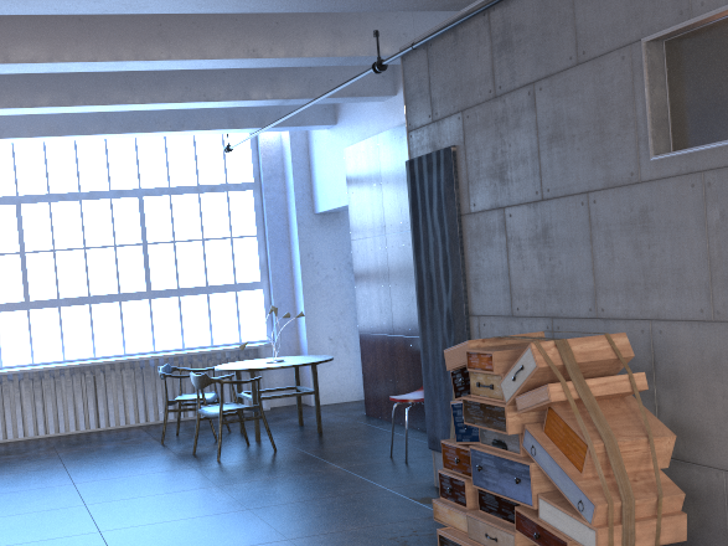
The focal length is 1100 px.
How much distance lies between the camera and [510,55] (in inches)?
268

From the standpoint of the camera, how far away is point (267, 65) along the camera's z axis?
30.0 ft

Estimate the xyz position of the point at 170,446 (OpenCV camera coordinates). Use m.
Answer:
(-2.08, 1.86, 11.70)

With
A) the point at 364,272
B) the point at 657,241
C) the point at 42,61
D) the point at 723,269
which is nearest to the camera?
the point at 723,269

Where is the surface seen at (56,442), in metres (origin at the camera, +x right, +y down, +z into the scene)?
(-3.61, 1.99, 12.74)

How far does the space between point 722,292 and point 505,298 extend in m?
2.16

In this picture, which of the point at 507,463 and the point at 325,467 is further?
the point at 325,467

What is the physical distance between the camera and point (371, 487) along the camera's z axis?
28.2 feet

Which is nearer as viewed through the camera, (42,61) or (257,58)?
(42,61)

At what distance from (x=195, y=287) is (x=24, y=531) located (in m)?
6.58

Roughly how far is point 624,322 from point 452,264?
6.83ft

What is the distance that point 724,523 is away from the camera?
5.16 meters

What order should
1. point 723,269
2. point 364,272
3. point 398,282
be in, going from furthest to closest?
1. point 364,272
2. point 398,282
3. point 723,269

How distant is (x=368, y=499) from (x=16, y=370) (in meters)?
6.63

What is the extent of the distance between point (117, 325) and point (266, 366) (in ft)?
10.7

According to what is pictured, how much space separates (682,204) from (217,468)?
593 cm

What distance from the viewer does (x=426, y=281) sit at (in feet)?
26.9

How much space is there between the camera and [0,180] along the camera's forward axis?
13527 mm

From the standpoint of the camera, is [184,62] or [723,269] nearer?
[723,269]

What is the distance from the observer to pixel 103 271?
45.6 ft

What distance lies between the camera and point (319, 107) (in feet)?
43.1

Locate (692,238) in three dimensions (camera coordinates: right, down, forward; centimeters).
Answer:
(155, -16, 524)

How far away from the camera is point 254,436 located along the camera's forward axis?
11941mm
